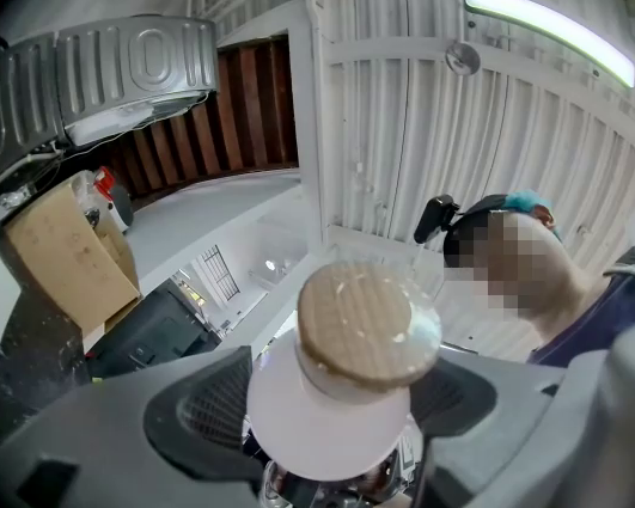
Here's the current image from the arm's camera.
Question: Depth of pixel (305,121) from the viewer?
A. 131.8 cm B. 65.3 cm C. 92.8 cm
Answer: A

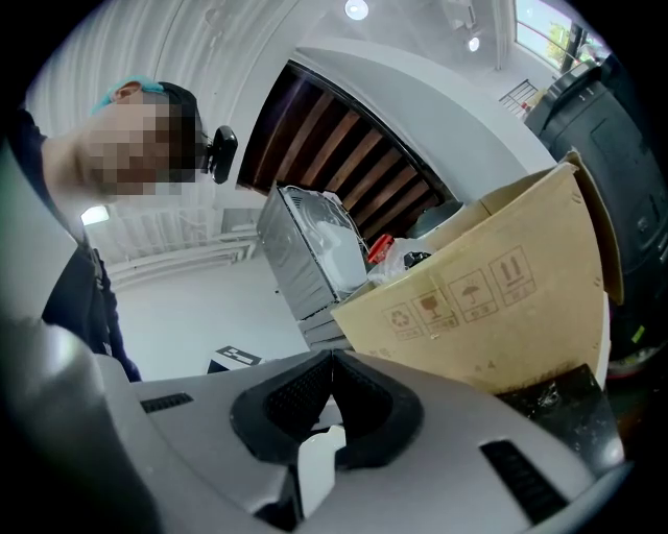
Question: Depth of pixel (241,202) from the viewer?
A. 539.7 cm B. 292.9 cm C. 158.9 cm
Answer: C

